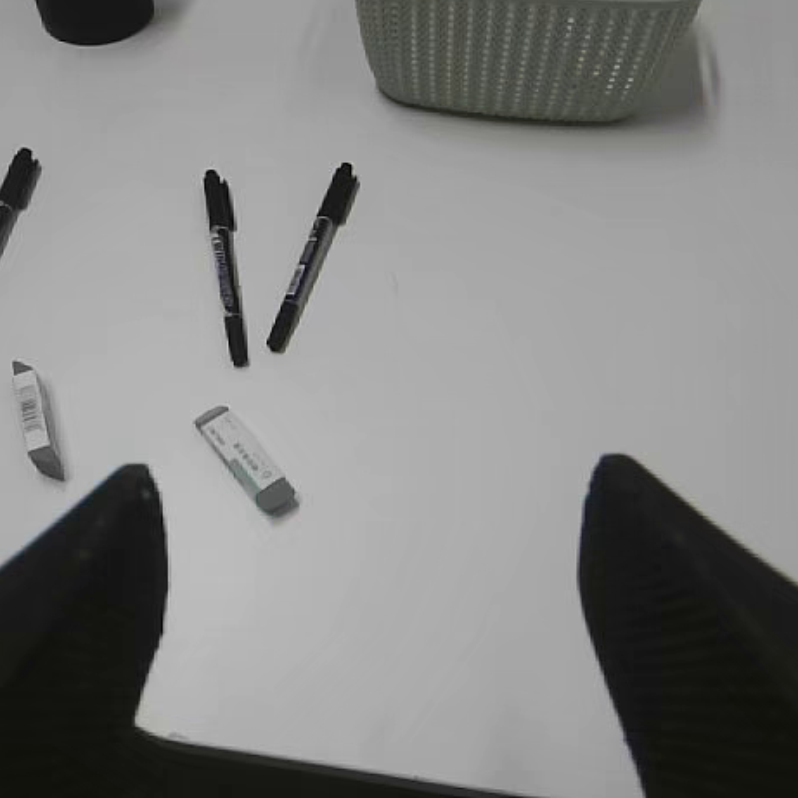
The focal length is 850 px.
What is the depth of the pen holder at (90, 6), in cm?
54.2
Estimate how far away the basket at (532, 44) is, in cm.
48.3
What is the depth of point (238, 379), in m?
0.404
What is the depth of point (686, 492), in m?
0.368
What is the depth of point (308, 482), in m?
0.371
